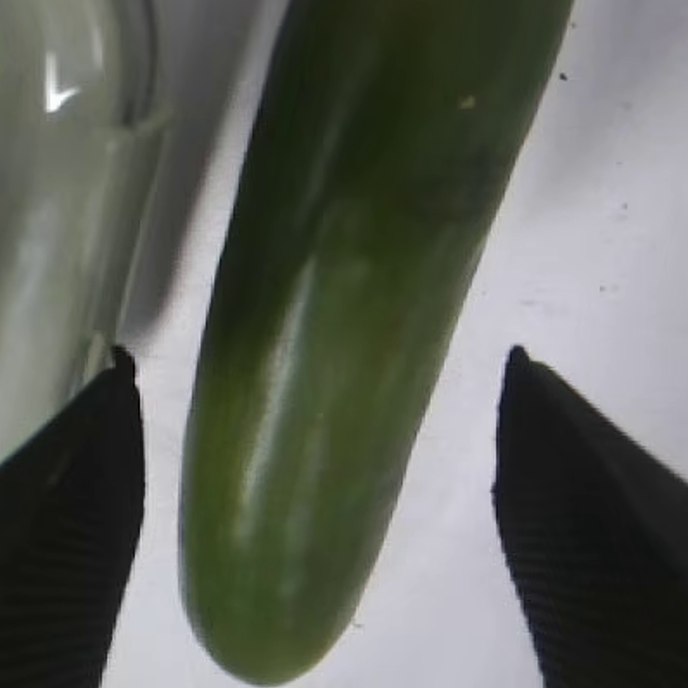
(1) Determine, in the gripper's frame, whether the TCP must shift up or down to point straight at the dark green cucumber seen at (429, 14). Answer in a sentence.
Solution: To aim directly at the dark green cucumber seen at (429, 14), the end effector must shift, in its own frame, up.
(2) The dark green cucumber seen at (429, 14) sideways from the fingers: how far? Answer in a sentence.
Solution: The left/right displacement of the dark green cucumber seen at (429, 14) relative to the tool tip is 0.6 in to the right.
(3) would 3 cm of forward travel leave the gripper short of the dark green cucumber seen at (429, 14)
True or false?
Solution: false
